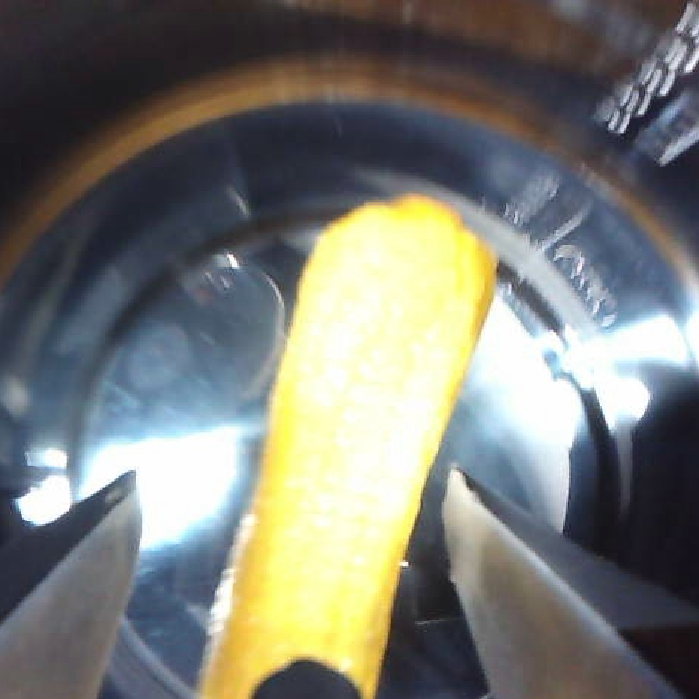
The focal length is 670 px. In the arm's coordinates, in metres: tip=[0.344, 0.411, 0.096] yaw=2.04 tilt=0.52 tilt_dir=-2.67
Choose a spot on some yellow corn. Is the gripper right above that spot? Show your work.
Yellow corn: at (381, 450)
Going straight down, the gripper lands at: (295, 486)
Error right in the picture ≈ 0.015 m
Error up in the picture ≈ 0.008 m
Picture right, in the arm's axes = (cos(yaw), sin(yaw)) = (cos(2.04), sin(2.04)) = (-0.452, 0.892)
Picture up, in the arm's axes = (-sin(yaw), cos(yaw)) = (-0.892, -0.452)
Move = error right · picture right + error up · picture up = 0.015 · (-0.452, 0.892) + 0.008 · (-0.892, -0.452) = (-0.014, 0.010) m
New position = tip + move = (0.344, 0.411) + (-0.014, 0.010) = (0.330, 0.421) m
Length of the move = √((-0.014)² + 0.010²) = 0.017 m
Lined up (within 0.02 m)? 0.017 < 0.02, so yes
